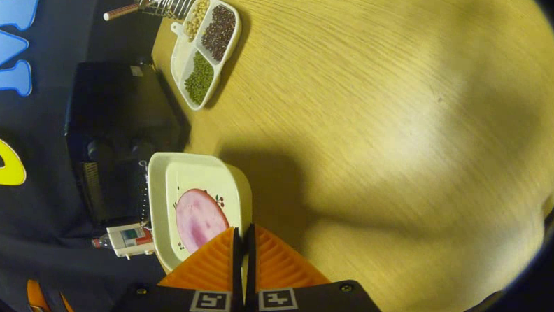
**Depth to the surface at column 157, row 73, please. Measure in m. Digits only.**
0.415

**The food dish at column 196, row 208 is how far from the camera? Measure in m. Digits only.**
0.191

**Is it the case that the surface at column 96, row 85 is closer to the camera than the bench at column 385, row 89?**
no

